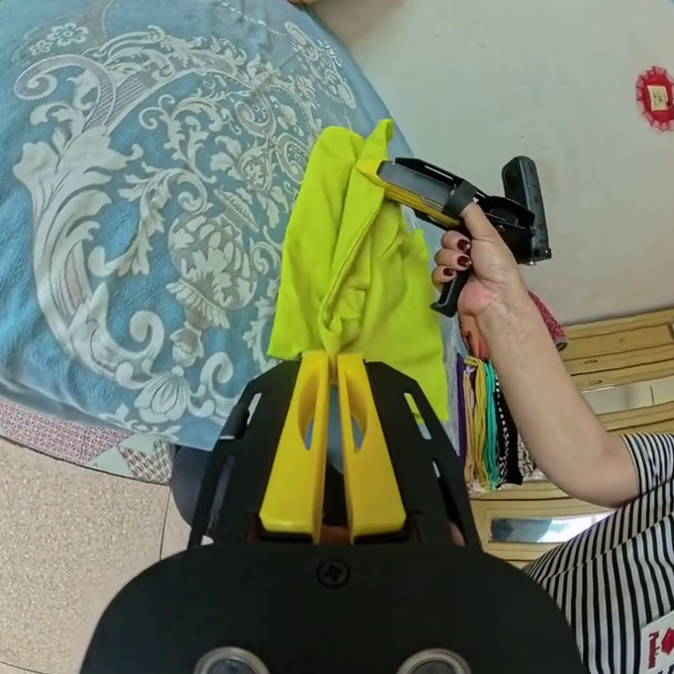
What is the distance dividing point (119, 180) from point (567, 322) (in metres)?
3.086

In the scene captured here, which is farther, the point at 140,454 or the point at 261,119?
the point at 140,454

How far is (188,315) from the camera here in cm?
19.4

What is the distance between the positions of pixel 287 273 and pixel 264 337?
0.076 m

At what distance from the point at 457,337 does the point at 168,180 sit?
122.8 cm

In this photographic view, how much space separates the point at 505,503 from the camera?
1.823m

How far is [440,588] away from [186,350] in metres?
0.205

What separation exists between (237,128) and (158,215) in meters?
0.188

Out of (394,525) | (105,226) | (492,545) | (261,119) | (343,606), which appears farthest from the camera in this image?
(492,545)

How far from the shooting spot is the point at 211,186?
0.239 meters

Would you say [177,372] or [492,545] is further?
[492,545]

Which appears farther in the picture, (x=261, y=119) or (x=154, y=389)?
(x=261, y=119)

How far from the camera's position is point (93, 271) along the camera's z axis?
0.138 metres

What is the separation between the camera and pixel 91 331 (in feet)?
0.441

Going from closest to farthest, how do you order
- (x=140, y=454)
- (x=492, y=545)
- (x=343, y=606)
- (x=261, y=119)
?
(x=343, y=606) → (x=261, y=119) → (x=140, y=454) → (x=492, y=545)

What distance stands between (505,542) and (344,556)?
2750 millimetres

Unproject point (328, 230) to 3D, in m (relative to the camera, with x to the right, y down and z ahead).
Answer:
(-0.012, -0.147, 0.369)

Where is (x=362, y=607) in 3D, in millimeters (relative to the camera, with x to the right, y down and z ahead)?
(5, 51, 37)

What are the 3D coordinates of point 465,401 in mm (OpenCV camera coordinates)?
(518, 249, 1027)

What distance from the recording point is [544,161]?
1.029 meters

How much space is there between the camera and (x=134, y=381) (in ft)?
0.528

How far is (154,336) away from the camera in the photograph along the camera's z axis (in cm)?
17.0

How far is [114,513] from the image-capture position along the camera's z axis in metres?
0.578
